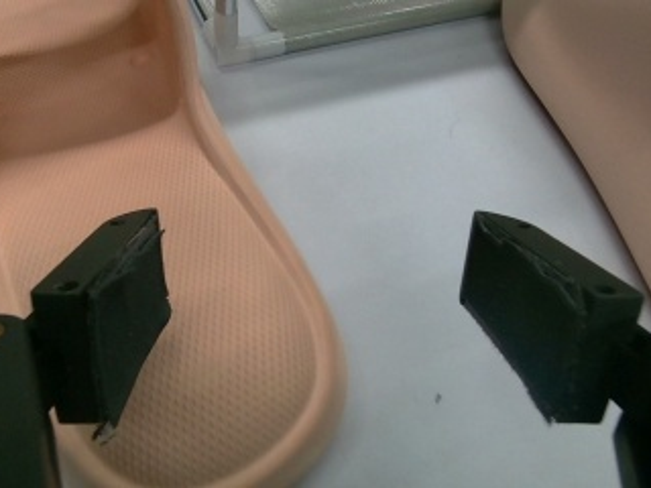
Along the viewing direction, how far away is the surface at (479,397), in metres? 0.152m
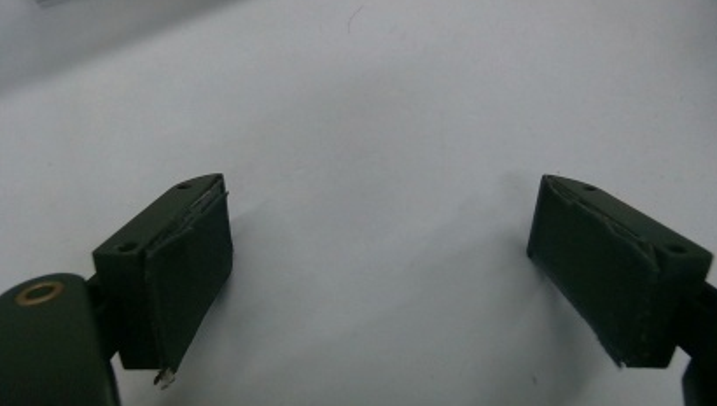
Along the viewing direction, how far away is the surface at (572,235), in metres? 0.078m
